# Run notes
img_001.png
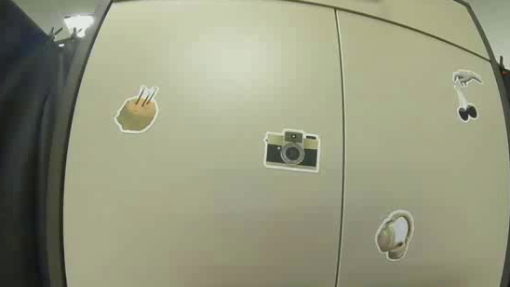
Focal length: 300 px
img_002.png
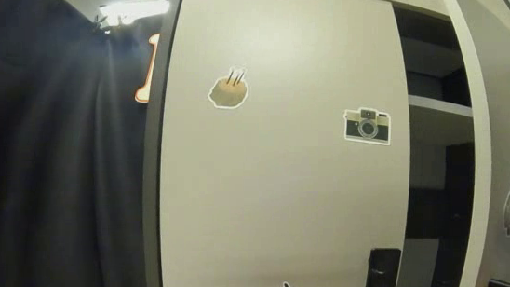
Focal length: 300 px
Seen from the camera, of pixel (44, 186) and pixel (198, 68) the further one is pixel (44, 186).
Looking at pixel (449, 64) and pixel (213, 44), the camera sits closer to pixel (213, 44).
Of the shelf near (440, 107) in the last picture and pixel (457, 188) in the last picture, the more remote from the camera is pixel (457, 188) in the last picture.
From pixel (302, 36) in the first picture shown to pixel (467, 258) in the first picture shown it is 317mm.
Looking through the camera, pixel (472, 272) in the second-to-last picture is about 234mm away.
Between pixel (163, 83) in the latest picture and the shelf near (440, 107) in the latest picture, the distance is 327mm.
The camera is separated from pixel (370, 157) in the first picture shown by 261mm.
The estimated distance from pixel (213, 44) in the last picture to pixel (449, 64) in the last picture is 480mm.
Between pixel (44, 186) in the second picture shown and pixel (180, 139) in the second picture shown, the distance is 652mm.
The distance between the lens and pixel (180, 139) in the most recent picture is 283mm.
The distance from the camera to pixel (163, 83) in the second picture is 292mm.
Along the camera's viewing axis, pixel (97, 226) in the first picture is 220mm out.
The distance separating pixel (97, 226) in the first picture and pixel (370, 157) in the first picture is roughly 252mm.
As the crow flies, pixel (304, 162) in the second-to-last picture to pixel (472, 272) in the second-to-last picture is 236mm.
